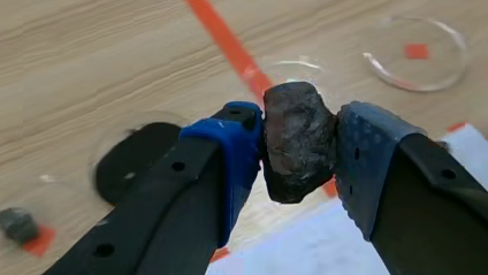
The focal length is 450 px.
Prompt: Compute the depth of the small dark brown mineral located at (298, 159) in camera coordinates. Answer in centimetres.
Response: I'd estimate 13.5 centimetres.

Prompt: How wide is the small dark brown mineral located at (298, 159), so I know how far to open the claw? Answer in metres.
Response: Approximately 0.023 metres.

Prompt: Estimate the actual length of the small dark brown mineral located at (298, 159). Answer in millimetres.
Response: close to 37 millimetres

